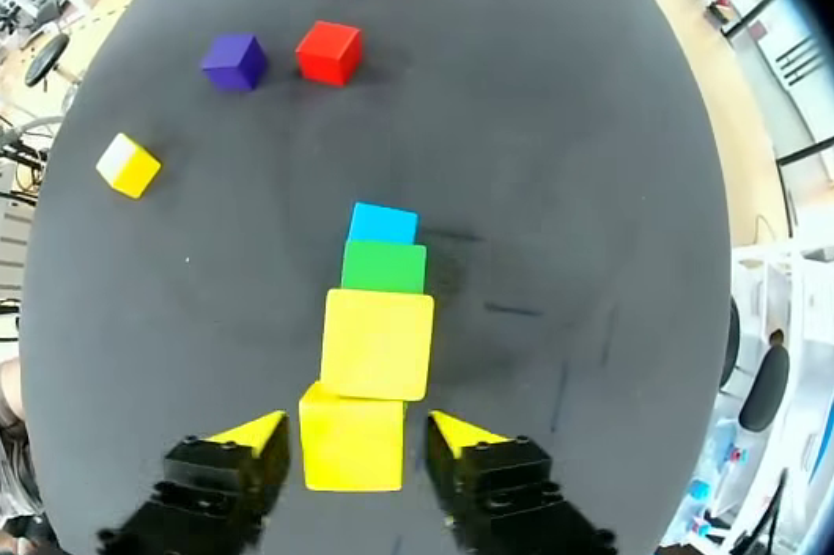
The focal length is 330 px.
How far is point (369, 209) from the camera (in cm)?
14.8
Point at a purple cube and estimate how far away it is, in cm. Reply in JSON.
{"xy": [235, 63], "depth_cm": 15.5}
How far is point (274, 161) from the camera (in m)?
0.181
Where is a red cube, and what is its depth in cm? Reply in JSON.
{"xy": [329, 52], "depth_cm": 15.3}
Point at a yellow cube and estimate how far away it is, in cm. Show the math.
Pixel: (378, 332)
Edge pixels: (322, 341), (429, 348)
Span in pixels = √((429 - 322)² + (348 - 341)²) = 107 px
Physical span ≈ 2.9 cm
Depth = focal length × physical span / span in pixels = 330 × 2.9 / 107 = 8.9 cm
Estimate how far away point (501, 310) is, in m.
0.174
